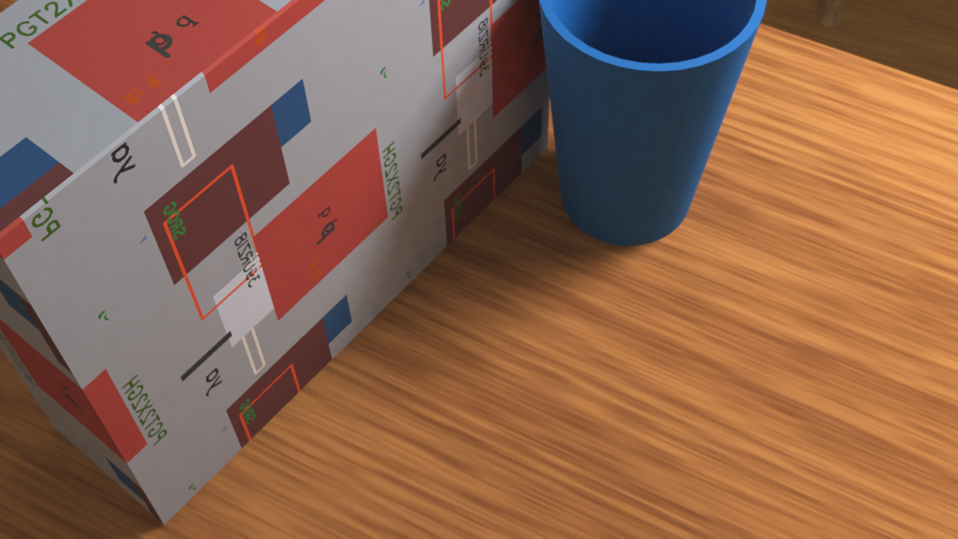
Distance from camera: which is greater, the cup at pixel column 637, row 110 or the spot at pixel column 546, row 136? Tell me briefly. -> It would be the spot at pixel column 546, row 136.
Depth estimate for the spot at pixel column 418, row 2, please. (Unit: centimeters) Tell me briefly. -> I'd estimate 34.9 centimetres.
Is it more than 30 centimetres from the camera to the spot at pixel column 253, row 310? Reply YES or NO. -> YES
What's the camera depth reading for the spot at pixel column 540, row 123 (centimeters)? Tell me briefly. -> Roughly 46.2 centimetres.
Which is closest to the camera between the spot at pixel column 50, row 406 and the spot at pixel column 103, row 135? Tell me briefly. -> The spot at pixel column 103, row 135.
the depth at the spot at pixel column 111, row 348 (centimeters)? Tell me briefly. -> That's 32.1 centimetres.
